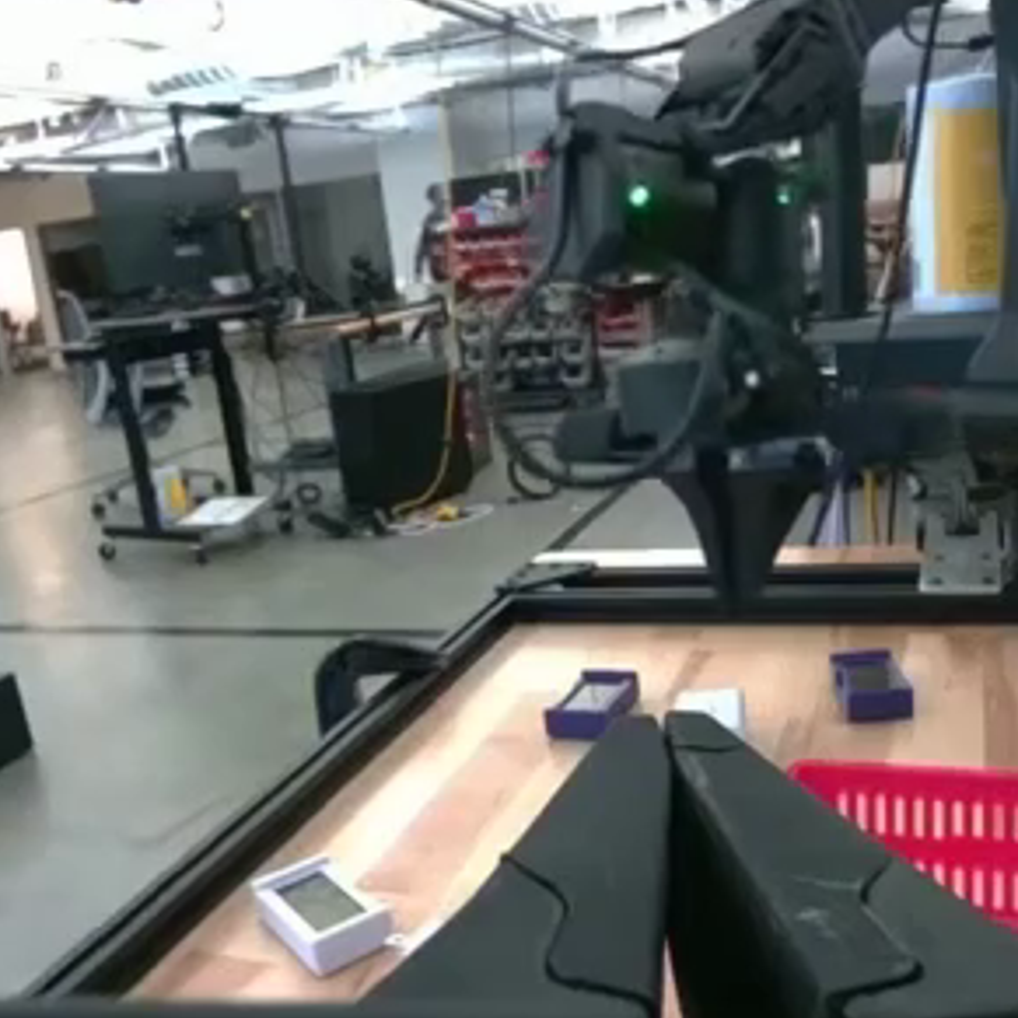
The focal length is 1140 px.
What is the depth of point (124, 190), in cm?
364.1
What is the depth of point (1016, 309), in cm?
66.8
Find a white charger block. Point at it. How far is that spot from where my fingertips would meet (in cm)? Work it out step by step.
Where the fingertips would meet: pixel (664, 757), depth ≈ 11.0 cm
White charger block: pixel (327, 918), depth ≈ 45.1 cm
Forward = object depth - fingertip depth = 45.1 - 11.0 = 34.1 cm
Right of the fingertips ≈ -10.3 cm
Down from the fingertips ≈ 12.4 cm
Total distance = √(forward² + right² + down²) = √(34.1² + (-10.3)² + 12.4²) = 37.7 cm
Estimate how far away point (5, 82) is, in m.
4.983
